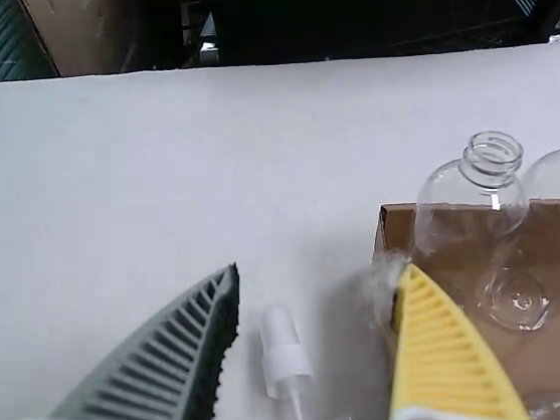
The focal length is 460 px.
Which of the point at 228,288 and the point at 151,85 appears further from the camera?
the point at 151,85

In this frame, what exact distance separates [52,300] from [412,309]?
20.1cm

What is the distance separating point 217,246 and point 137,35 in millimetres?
851

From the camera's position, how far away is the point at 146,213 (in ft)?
0.91

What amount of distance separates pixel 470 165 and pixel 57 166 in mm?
256

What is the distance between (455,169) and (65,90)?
0.30 m

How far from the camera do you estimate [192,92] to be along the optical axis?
34.7 cm

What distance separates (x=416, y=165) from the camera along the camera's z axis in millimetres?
301

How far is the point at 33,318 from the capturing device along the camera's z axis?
0.773ft

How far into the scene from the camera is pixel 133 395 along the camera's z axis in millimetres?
85

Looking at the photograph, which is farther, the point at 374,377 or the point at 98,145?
the point at 98,145

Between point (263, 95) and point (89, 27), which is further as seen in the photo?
point (89, 27)

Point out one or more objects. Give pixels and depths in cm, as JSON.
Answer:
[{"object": "box", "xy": [392, 230], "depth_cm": 22.0}]

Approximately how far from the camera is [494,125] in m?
0.32

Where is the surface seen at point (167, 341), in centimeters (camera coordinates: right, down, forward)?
(-2.5, 2.9, 9.9)

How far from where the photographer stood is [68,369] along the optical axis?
8.66 inches

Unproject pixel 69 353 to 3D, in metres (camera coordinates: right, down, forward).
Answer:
(-0.104, 0.071, 0.225)

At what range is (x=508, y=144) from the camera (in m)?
0.16
